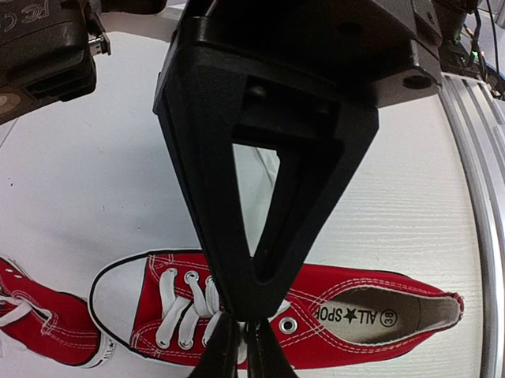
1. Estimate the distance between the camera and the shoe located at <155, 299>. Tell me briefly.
Estimated at 16.2 centimetres.
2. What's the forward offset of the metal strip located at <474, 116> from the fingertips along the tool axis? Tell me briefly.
Still 18.9 centimetres.
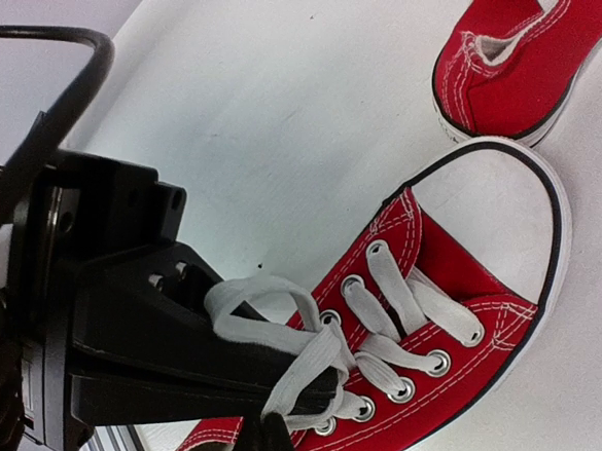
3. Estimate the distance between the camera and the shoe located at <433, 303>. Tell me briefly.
Estimated at 11.3 centimetres.
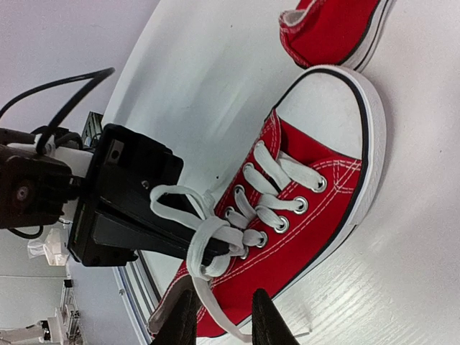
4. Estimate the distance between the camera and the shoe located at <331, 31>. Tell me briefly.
Estimated at 12.6 centimetres.
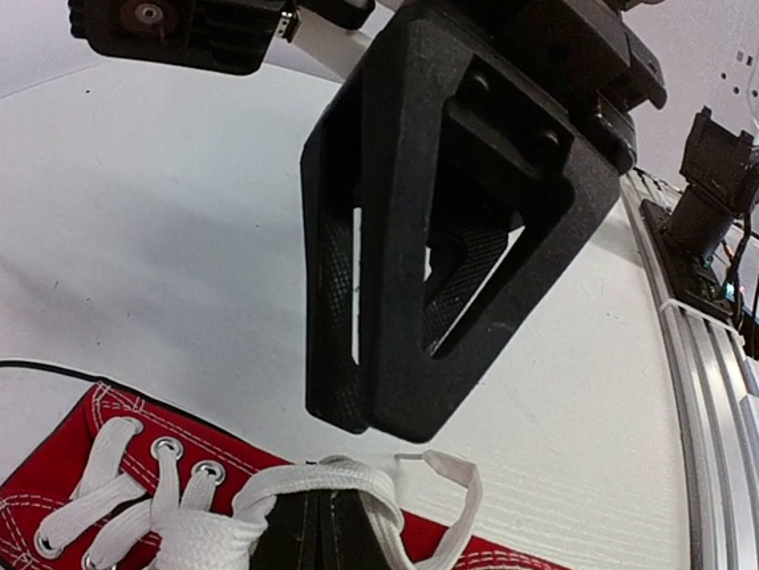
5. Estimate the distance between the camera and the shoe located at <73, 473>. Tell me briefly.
Estimated at 11.1 centimetres.
